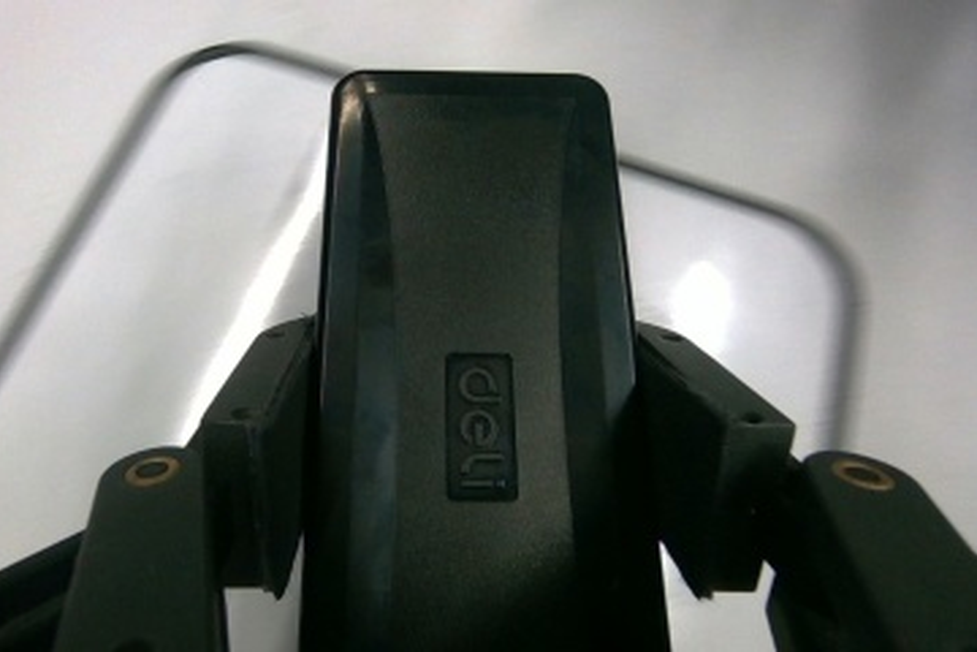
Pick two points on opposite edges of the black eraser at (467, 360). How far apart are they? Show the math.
Physical size: about 4.2 cm
Edges: (322, 359), (634, 363)
Size in the image = sqrt((634 - 322)^2 + (363 - 359)^2) = 312 px
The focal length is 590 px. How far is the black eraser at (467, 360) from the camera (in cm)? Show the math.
Depth = focal length * physical size / size in the image = 590 * 4.2 / 312 = 7.9 cm
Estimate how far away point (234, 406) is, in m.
0.07
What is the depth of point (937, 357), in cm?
12.0
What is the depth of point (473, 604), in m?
0.07
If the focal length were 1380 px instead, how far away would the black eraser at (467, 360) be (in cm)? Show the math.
Depth = focal length * physical size / size in the image = 1380 * 4.2 / 312 = 18.6 cm
